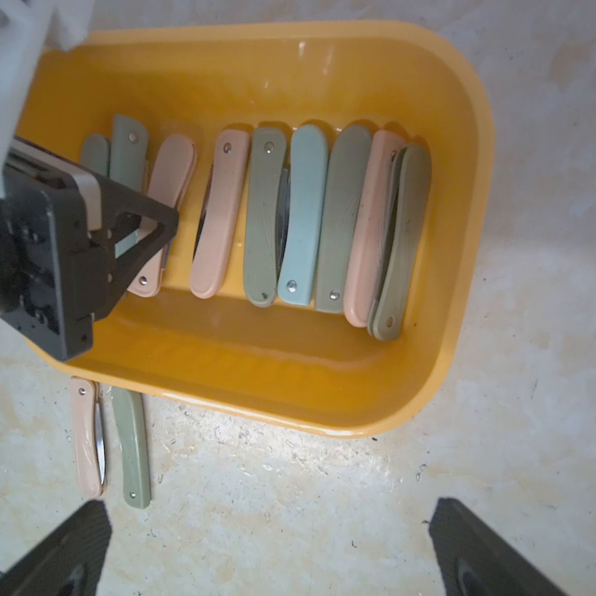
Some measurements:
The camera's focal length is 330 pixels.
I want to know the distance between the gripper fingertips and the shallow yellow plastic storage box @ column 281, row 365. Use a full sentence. The Euclidean distance from the gripper fingertips to the shallow yellow plastic storage box is 12.2 centimeters.
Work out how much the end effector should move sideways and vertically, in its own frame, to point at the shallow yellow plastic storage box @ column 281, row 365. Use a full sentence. Aligning the claw with the shallow yellow plastic storage box @ column 281, row 365 in the gripper frame takes 0.4 centimeters to the right and 3.9 centimeters down.
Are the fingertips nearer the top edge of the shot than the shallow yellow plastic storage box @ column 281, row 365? No.
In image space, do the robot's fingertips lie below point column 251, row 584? No.
